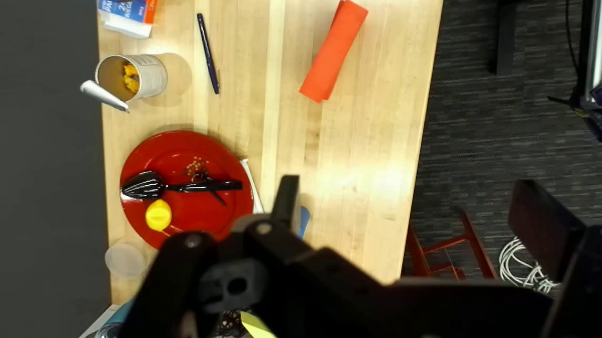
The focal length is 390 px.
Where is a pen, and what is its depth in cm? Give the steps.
Location: (199, 16)
Opposite edges: (198, 13), (217, 94)
Size in pixels = sqrt((217 - 198)^2 + (94 - 13)^2) = 83 px
Actual size: about 14.0 cm
Distance from the camera = focal length * actual size / size in pixels = 390 * 14.0 / 83 = 65.8 cm
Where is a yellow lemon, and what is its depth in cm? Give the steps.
Location: (157, 215)
Opposite edges: (148, 226), (169, 205)
Size in pixels = sqrt((169 - 148)^2 + (226 - 205)^2) = 30 px
Actual size: about 5.3 cm
Distance from the camera = focal length * actual size / size in pixels = 390 * 5.3 / 30 = 68.9 cm
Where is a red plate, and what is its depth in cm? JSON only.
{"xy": [169, 155], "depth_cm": 72.3}
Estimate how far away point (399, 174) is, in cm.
71.1
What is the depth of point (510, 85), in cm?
163.8
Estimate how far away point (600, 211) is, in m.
1.75
